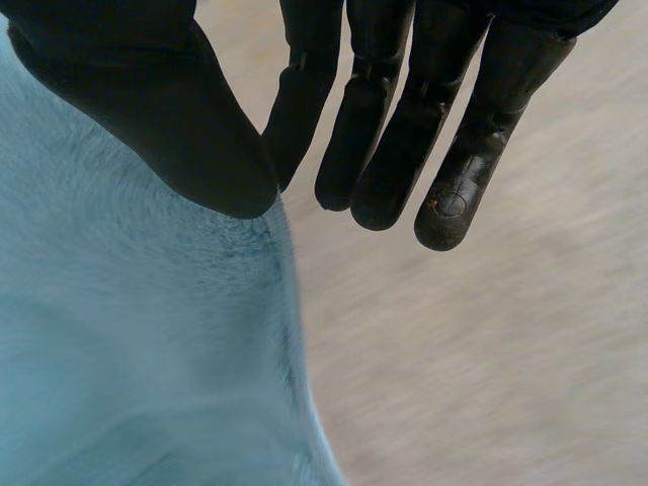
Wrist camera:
[request] Estimate the distance from the camera to the spot at pixel [351, 319].
1: 15.2 cm
2: 28.9 cm
3: 8.0 cm
4: 55.0 cm
[reply] 2: 28.9 cm
